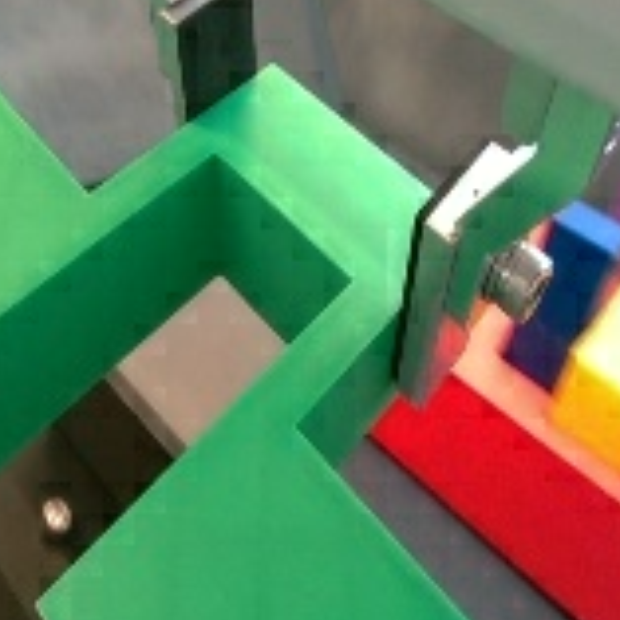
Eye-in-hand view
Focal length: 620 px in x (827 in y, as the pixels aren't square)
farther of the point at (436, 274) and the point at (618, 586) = The point at (618, 586)
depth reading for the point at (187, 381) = 0.322 m
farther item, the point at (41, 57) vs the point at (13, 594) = The point at (41, 57)
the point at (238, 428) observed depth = 0.108 m
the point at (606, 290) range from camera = 0.274 m
